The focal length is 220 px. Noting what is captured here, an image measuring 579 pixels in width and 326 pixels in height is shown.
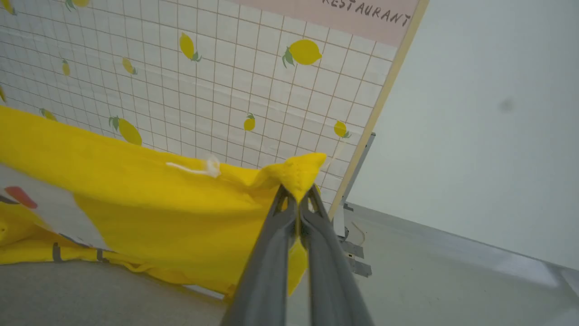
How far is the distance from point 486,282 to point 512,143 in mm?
517

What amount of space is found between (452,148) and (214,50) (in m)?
0.736

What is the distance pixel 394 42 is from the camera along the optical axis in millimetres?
438

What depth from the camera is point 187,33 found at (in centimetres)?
50.6

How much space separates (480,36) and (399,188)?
489 millimetres

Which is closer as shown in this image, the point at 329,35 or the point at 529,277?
the point at 329,35

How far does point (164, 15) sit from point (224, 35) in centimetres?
14.8

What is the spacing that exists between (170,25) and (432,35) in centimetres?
64.1

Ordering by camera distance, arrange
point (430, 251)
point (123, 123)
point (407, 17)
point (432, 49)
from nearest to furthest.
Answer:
point (407, 17) → point (432, 49) → point (123, 123) → point (430, 251)

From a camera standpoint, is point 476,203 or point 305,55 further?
point 476,203

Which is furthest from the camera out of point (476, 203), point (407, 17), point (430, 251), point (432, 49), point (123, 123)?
point (430, 251)

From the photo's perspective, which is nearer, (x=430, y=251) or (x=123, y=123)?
(x=123, y=123)

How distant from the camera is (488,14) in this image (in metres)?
0.512

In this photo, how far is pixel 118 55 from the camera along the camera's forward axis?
56.5 cm

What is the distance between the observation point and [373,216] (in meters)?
0.878

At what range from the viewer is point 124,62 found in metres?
0.572

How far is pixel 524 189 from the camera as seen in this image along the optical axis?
0.704 meters

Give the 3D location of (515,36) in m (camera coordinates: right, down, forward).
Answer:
(0.561, -0.314, 0.520)

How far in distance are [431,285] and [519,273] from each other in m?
0.447

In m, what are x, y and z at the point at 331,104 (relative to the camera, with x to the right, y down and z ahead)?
(0.098, -0.137, 0.523)

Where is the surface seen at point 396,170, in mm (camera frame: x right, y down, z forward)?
(365, 23, 759)

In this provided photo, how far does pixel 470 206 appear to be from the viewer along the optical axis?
775 mm

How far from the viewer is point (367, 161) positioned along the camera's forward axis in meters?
0.762
